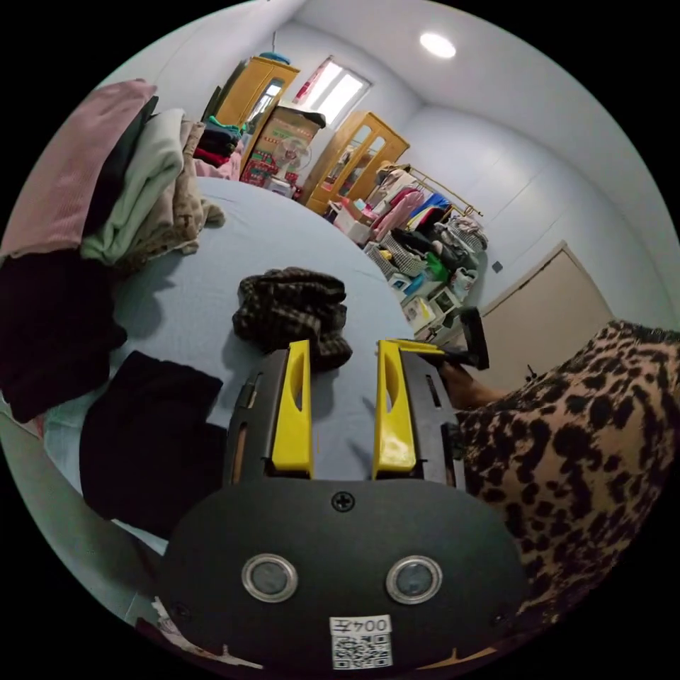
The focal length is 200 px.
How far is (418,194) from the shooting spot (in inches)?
93.26

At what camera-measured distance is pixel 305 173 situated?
9.728ft

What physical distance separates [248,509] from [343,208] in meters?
3.813

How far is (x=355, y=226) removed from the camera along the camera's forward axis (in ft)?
9.344

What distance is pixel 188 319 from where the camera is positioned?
0.358 meters

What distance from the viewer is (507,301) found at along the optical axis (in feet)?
6.883

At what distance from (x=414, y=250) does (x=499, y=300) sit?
1424 millimetres

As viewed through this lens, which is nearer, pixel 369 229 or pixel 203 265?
pixel 203 265

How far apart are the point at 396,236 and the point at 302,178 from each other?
2.622 m

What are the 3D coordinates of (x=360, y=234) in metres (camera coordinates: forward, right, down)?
(3.008, 0.307, -1.855)

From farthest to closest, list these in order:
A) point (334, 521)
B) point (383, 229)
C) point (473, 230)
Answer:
1. point (383, 229)
2. point (473, 230)
3. point (334, 521)

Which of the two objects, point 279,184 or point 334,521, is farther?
point 279,184

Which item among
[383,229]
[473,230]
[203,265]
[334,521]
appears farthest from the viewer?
[383,229]

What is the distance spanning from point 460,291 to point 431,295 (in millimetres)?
408

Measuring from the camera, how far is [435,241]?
7.374 feet

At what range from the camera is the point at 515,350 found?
206.1cm

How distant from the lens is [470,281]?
2259 mm

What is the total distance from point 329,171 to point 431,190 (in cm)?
183.0

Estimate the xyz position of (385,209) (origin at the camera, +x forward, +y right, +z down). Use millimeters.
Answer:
(2659, 689, -2138)

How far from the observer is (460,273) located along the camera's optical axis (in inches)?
86.51

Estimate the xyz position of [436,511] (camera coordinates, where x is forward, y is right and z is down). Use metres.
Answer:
(0.042, 0.028, 0.048)

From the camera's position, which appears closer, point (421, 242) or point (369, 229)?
point (421, 242)

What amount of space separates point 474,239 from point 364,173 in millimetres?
2358
